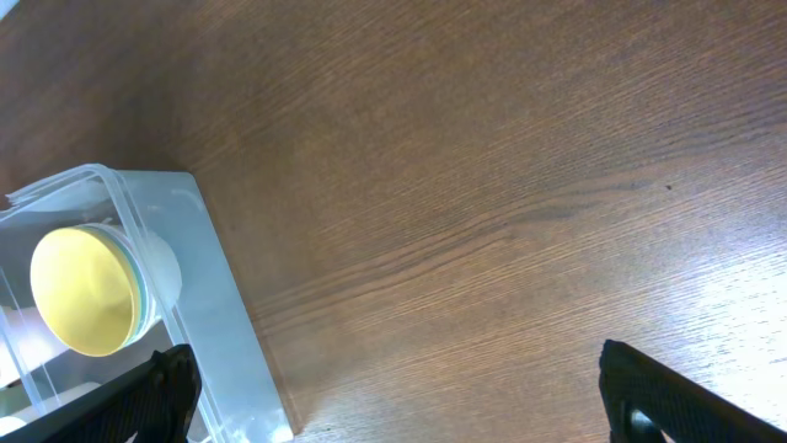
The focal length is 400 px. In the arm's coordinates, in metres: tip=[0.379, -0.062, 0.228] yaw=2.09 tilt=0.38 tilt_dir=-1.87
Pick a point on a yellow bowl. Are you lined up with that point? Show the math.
Yellow bowl: at (83, 281)
Where the gripper would land: (469, 221)
Error right in the picture: about -0.335 m
Error up in the picture: about -0.061 m
Picture right, in the arm's axes = (cos(yaw), sin(yaw)) = (cos(2.09), sin(2.09)) = (-0.496, 0.868)
Picture up, in the arm's axes = (-sin(yaw), cos(yaw)) = (-0.868, -0.496)
Move = error right * picture right + error up * picture up = -0.335 * (-0.496, 0.868) + (-0.061) * (-0.868, -0.496) = (0.219, -0.261) m
New position = tip + move = (0.379, -0.062) + (0.219, -0.261) = (0.598, -0.323) m
Distance to move = sqrt(0.219^2 + (-0.261)^2) = 0.341 m
Lined up (within 0.02 m)? 0.341 >= 0.02, so no
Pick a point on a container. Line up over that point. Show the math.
Container: at (140, 204)
Where the gripper would land: (469, 221)
Error right in the picture: about -0.246 m
Error up in the picture: about 0.014 m
Picture right, in the arm's axes = (cos(yaw), sin(yaw)) = (cos(2.09), sin(2.09)) = (-0.496, 0.868)
Picture up, in the arm's axes = (-sin(yaw), cos(yaw)) = (-0.868, -0.496)
Move = error right * picture right + error up * picture up = -0.246 * (-0.496, 0.868) + 0.014 * (-0.868, -0.496) = (0.110, -0.220) m
New position = tip + move = (0.379, -0.062) + (0.110, -0.220) = (0.489, -0.282) m
Distance to move = sqrt(0.110^2 + (-0.220)^2) = 0.246 m
Already lined up (within 0.02 m)? 0.246 >= 0.02, so no
